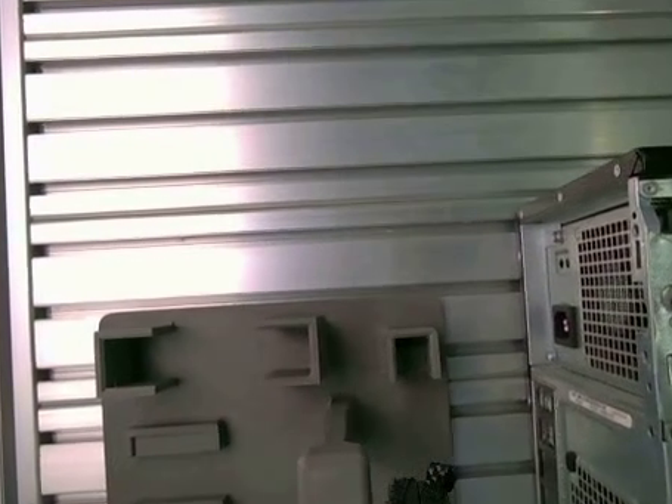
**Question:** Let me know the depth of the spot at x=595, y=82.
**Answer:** 38.4 cm

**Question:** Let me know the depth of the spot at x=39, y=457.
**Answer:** 38.0 cm

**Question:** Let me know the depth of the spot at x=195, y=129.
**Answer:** 39.1 cm

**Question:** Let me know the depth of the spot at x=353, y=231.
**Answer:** 38.3 cm

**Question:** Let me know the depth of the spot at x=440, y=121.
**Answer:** 38.5 cm

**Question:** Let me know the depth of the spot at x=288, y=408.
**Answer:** 36.9 cm

